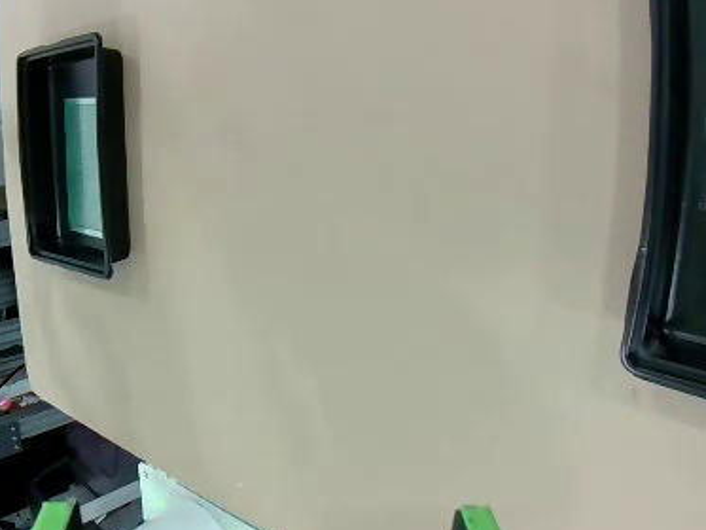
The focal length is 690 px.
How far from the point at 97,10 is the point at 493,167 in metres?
0.359

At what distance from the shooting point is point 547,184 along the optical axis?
30.8 centimetres

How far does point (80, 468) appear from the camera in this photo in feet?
8.173

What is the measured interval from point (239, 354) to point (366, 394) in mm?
109

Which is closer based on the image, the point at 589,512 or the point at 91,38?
the point at 589,512

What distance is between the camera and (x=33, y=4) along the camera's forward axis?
1.835 feet

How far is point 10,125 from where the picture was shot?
0.618 m

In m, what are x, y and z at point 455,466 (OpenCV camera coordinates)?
(0.059, 0.111, 0.365)

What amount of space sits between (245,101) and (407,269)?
0.500 feet

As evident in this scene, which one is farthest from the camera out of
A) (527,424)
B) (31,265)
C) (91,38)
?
(31,265)

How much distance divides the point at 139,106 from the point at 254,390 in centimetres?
22.9

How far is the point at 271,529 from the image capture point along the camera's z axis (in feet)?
1.553

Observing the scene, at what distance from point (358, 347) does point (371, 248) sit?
6.0cm

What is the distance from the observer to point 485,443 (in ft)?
1.152

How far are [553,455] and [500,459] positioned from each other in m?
0.032

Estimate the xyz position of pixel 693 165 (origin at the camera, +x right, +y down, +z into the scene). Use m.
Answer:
(0.145, -0.044, 0.261)

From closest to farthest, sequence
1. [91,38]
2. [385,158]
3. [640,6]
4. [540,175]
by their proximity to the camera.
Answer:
[640,6], [540,175], [385,158], [91,38]

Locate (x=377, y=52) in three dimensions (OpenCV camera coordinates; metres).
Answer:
(0.015, -0.114, 0.352)

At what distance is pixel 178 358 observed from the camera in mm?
506

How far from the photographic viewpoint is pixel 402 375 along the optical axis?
379 millimetres

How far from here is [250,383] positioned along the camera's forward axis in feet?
1.504

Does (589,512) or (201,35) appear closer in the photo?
(589,512)

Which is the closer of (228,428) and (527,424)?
(527,424)
